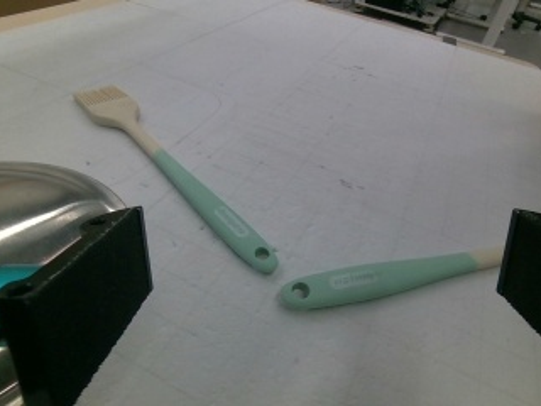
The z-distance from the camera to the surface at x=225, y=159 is 24.1 cm.
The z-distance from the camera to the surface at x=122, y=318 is 8.1 cm.
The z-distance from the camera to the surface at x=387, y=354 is 15.4 cm.
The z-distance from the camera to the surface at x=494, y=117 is 33.7 cm.
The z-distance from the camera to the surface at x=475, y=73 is 42.2 cm.
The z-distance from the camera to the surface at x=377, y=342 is 15.7 cm.
